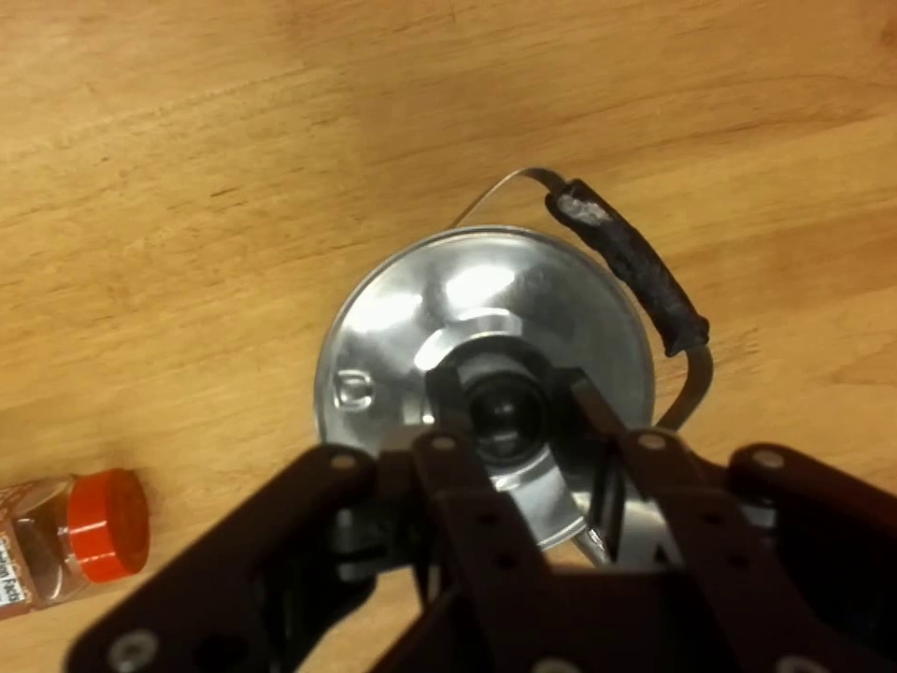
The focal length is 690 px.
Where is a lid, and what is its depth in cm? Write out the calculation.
Location: (106, 506)
Opposite edges: (104, 472), (113, 580)
Apparent size = √((113 - 104)² + (580 - 472)²) = 108 px
Physical size ≈ 4.3 cm
Depth = focal length × physical size / apparent size = 690 × 4.3 / 108 = 27.5 cm
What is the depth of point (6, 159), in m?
0.27
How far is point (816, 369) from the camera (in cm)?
32.0
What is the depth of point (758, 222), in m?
0.30
